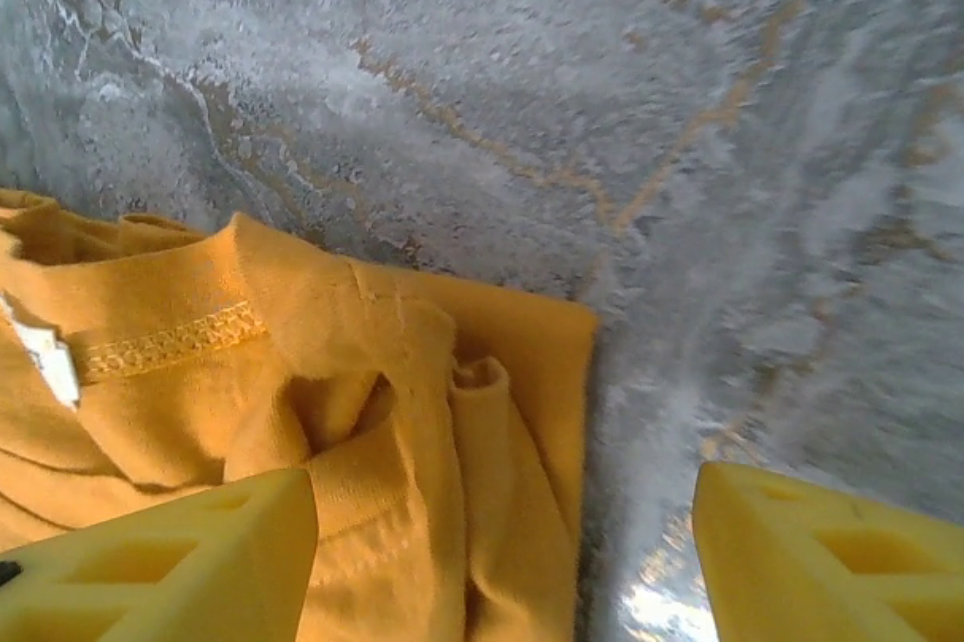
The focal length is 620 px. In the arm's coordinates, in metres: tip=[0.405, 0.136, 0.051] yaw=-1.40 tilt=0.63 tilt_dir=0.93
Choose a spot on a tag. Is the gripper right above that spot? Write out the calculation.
Tag: at (45, 356)
Where the gripper would land: (560, 454)
Gap right in the image ≈ -0.090 m
Gap up in the image ≈ 0.019 m
Image right, in the arm's axes = (cos(yaw), sin(yaw)) = (cos(-1.40), sin(-1.40)) = (0.170, -0.985)
Image up, in the arm's axes = (-sin(yaw), cos(yaw)) = (0.985, 0.170)
Move = gap right × image right + gap up × image up = -0.090 × (0.170, -0.985) + 0.019 × (0.985, 0.170) = (0.003, 0.092) m
New position = tip + move = (0.405, 0.136) + (0.003, 0.092) = (0.408, 0.228) m
Length of the move = √(0.003² + 0.092²) = 0.092 m
Lined up (within 0.02 m)? 0.092 ≥ 0.02, so no
